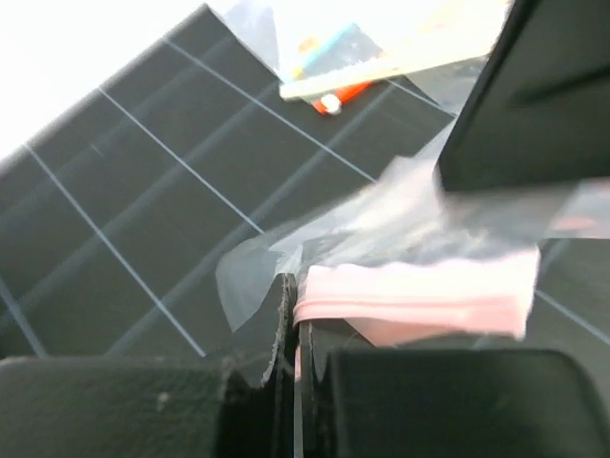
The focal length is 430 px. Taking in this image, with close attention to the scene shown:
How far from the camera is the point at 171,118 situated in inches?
19.10

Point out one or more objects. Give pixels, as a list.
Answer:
- pinkish zipper (422,306)

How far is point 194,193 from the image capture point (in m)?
0.429

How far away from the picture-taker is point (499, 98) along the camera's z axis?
0.349 feet

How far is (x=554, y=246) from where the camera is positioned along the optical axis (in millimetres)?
336

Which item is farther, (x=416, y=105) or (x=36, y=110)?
(x=36, y=110)

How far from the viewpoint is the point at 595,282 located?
0.318 meters

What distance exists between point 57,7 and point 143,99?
131 mm

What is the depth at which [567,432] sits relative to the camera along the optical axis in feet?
0.099

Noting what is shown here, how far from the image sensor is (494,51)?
104mm

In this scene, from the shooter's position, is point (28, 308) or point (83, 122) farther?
point (83, 122)

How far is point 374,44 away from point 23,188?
415 millimetres

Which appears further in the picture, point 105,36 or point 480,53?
point 105,36

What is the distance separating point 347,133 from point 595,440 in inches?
16.23

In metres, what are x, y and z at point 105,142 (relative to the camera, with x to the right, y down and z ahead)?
(-0.225, -0.097, 0.488)

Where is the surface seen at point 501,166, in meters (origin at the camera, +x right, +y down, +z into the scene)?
(0.051, -0.016, 0.111)

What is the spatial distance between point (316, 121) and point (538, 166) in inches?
13.98

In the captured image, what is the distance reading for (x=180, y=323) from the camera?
1.203ft
